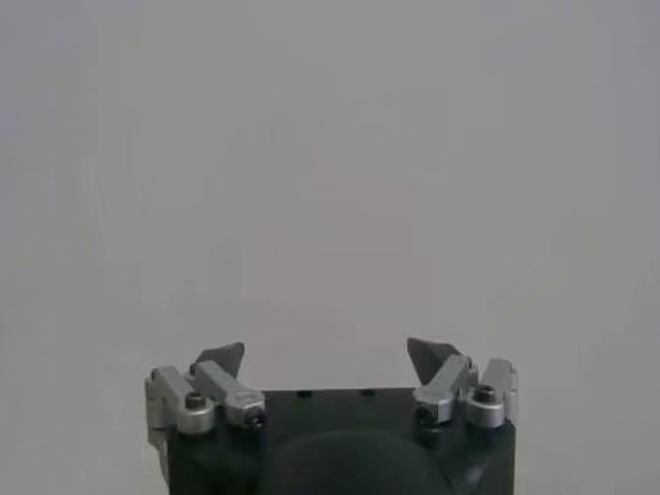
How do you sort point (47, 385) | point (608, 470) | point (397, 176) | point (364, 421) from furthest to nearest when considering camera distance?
point (47, 385) → point (397, 176) → point (608, 470) → point (364, 421)

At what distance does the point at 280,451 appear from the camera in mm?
129

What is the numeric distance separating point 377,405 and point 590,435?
336mm

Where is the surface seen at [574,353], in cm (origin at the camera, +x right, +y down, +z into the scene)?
(22.3, 9.6, 40.9)

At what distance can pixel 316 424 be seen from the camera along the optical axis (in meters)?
0.144

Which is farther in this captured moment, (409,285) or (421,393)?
(409,285)

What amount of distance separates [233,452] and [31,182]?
2.397ft

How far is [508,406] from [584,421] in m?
0.310

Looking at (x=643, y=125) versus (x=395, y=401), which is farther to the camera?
(x=643, y=125)

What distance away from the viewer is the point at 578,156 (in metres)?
0.428

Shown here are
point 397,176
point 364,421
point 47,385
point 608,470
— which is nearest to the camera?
point 364,421

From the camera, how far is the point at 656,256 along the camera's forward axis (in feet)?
1.336

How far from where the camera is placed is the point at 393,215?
0.473 meters

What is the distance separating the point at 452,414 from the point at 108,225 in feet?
1.985

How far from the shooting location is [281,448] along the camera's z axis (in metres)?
0.131

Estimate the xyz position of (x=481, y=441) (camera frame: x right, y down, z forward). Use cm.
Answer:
(4.7, 6.1, 13.9)

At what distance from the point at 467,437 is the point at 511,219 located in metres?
0.331

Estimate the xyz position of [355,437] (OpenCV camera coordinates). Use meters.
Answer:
(0.008, 0.057, 0.134)

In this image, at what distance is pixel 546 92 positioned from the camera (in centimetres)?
44.9

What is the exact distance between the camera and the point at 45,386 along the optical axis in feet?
2.010

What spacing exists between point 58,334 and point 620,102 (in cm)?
74.4

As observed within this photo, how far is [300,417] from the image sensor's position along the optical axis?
14.8cm

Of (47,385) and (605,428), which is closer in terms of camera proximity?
(605,428)
